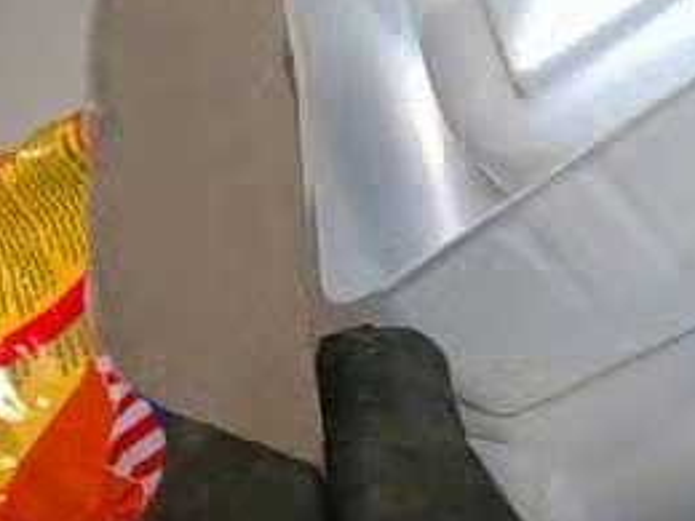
When you look at this photo, can you tell me which of the two, the spot at pixel (279, 498) or the spot at pixel (25, 164), is positioned farther away from the camera that took it?
A. the spot at pixel (25, 164) B. the spot at pixel (279, 498)
=> A
How much distance separates the camera from the spot at pixel (362, 110)?
A. 7.7 cm B. 11.1 cm C. 5.3 cm D. 16.0 cm
=> D
What's the z-distance of the spot at pixel (442, 52) from the camera?
A. 7.1 cm B. 14.3 cm
=> B
Please tell me the depth of the spot at pixel (439, 396) as seen from the camera.
A. 3.0 cm B. 8.4 cm C. 5.0 cm D. 1.8 cm
=> B
what depth is the spot at pixel (562, 20) at
A. 12.4 cm B. 7.5 cm
=> A
